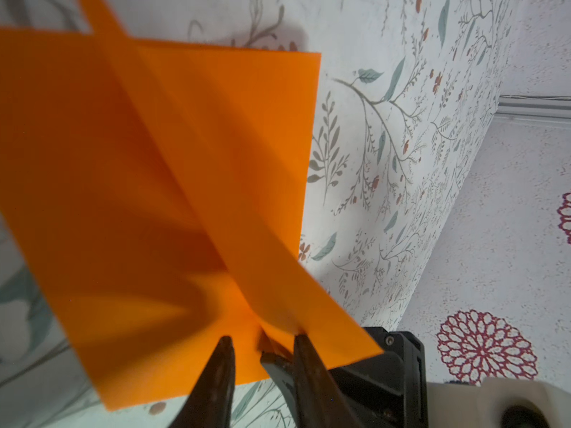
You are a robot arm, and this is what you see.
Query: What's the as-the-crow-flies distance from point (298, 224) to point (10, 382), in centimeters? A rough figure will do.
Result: It's about 11 cm.
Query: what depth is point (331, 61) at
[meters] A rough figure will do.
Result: The depth is 0.11 m.
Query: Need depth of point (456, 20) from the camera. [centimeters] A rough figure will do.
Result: Estimated at 21 cm.
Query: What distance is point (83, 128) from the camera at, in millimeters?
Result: It's roughly 49 mm from the lens.
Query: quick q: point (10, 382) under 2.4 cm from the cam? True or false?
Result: False.
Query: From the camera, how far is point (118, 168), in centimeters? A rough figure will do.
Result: It's about 6 cm away.
